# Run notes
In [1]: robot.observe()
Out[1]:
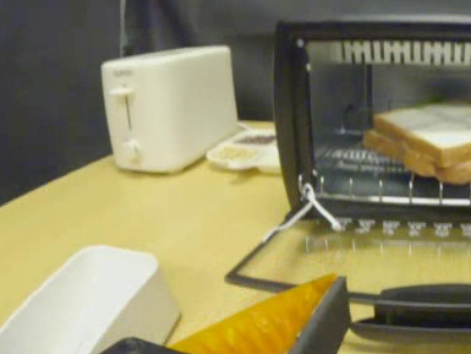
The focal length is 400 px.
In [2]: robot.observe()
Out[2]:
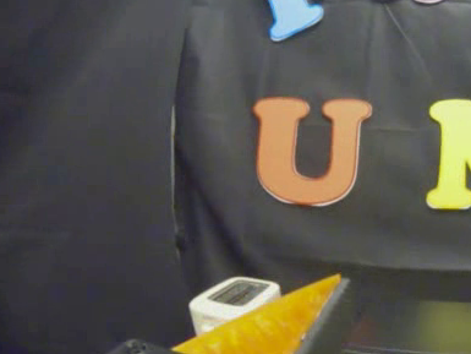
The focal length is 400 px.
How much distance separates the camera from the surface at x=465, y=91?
Approximately 815 mm.
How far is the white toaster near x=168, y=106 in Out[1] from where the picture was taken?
It's about 547 mm away.
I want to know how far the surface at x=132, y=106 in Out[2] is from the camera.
Its depth is about 1041 mm.
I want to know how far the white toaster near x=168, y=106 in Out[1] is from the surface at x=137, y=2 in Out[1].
565 mm
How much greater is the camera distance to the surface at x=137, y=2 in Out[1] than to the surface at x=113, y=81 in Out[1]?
Approximately 366 mm.
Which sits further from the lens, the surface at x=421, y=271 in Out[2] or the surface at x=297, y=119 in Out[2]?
the surface at x=297, y=119 in Out[2]
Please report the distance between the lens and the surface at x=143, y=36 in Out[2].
It's roughly 1043 mm from the lens.
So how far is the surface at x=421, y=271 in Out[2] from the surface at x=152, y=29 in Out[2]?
They're about 992 mm apart.
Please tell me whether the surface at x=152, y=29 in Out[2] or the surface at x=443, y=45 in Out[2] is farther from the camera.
I'd go with the surface at x=152, y=29 in Out[2].
